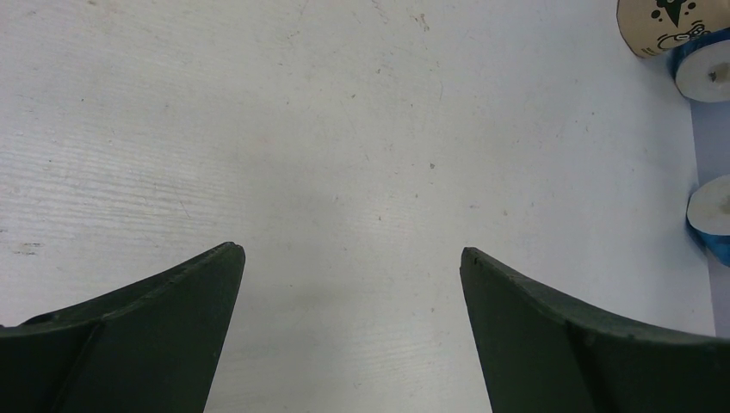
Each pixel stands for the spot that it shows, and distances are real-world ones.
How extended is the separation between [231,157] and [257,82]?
5.4 centimetres

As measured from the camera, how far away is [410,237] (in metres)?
0.286

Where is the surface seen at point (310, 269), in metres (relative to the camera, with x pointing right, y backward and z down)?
(-0.034, -0.241, 0.038)

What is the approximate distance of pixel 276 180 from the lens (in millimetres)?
237

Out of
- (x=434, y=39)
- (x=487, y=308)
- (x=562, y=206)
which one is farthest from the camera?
(x=562, y=206)

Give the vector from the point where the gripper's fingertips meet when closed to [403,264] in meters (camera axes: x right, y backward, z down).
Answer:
(0.035, -0.130, 0.023)

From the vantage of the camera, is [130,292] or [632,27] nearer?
[130,292]

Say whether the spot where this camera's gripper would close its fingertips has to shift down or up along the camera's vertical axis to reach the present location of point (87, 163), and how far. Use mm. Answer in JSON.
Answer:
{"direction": "up", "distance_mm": 41}

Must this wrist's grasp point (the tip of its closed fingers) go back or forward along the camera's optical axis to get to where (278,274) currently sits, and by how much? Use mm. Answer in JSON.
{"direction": "forward", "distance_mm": 81}

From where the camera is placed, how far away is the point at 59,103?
183mm

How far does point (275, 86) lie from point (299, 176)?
61mm

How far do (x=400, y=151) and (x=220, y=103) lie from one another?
13.4cm

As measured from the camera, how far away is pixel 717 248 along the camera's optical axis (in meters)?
0.540

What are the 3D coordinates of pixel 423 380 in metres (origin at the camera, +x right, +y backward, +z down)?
(0.045, -0.277, 0.126)

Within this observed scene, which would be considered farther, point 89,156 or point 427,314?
point 427,314

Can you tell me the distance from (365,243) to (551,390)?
0.628 feet

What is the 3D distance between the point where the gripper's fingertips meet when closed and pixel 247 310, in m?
0.102

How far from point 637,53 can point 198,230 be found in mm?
628

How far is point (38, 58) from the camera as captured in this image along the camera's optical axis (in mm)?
181

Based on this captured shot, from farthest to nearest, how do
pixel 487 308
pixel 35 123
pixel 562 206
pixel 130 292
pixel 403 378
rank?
pixel 562 206 > pixel 403 378 > pixel 35 123 > pixel 487 308 > pixel 130 292

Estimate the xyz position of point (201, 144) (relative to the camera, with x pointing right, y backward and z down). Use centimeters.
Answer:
(-9.4, -21.6, -3.9)

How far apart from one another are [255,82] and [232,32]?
0.110 ft

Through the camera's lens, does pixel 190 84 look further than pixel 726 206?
No

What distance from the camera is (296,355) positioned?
0.754 ft

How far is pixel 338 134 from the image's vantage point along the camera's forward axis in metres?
0.264

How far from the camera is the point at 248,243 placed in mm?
223

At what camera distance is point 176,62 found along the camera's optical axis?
214 millimetres
